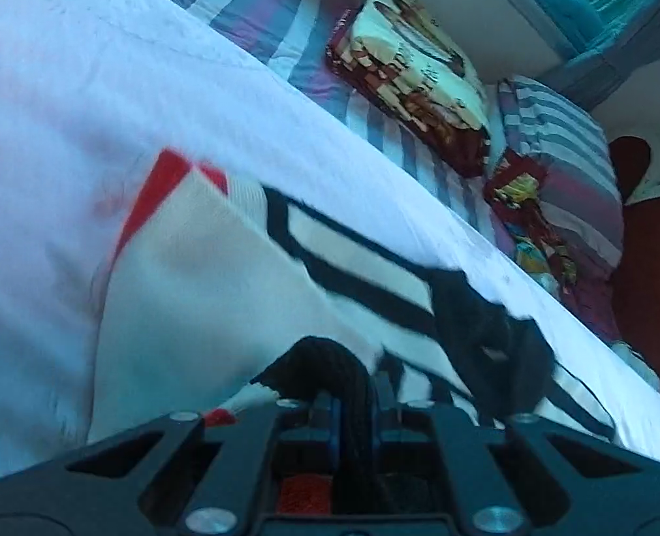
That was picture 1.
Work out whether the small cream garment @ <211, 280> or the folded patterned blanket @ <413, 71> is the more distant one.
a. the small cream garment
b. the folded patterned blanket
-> b.
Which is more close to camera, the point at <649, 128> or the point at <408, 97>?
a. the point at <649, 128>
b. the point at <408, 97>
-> b.
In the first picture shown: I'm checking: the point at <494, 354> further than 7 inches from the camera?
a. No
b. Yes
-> b.
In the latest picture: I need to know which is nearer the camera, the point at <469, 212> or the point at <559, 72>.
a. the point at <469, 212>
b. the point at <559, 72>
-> a.
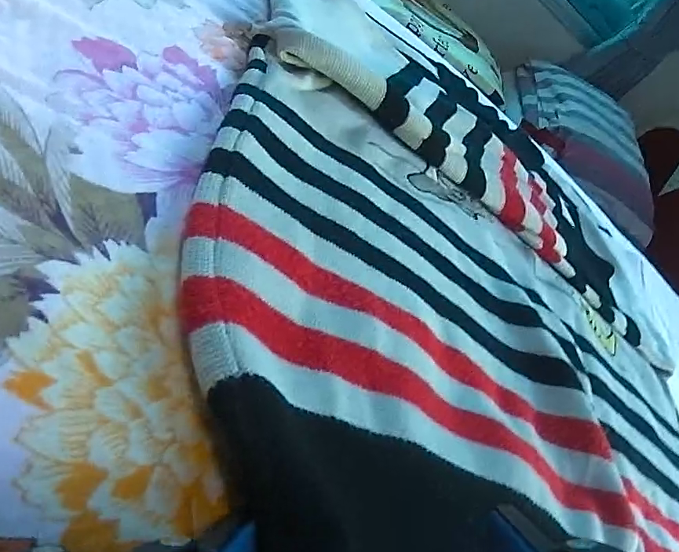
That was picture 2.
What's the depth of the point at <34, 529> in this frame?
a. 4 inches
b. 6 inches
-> a.
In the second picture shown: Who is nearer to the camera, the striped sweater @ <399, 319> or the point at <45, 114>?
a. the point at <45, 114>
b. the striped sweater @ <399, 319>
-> a.
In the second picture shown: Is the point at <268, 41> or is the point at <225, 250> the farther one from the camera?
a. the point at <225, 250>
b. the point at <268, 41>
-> b.
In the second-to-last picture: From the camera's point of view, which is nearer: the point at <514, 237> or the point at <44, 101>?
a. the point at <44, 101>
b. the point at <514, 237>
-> a.
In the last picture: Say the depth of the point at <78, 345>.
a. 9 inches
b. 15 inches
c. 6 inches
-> c.
